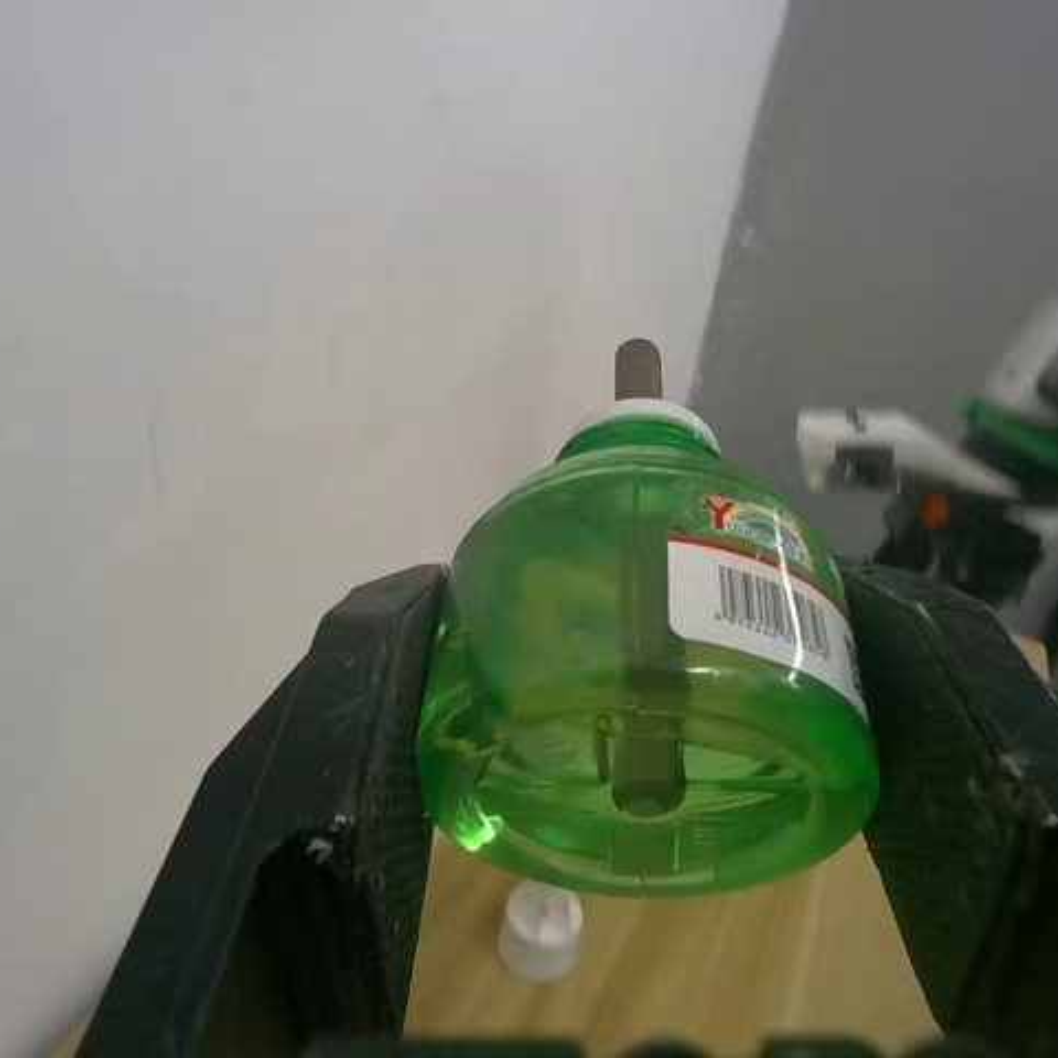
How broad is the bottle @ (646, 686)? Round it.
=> 5 cm
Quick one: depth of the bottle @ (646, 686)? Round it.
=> 7 cm
